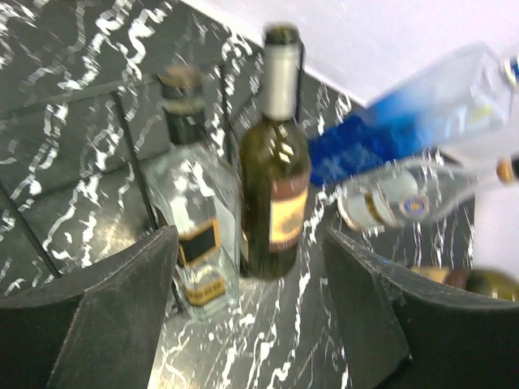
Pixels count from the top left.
How far do I shift left or right to line up with the dark wine bottle at column 489, row 283? 0.267 m to the right
please estimate depth for the blue bottle at column 456, row 100 0.279 m
Does reaching the blue bottle at column 456, row 100 mean moving the hand left or right? right
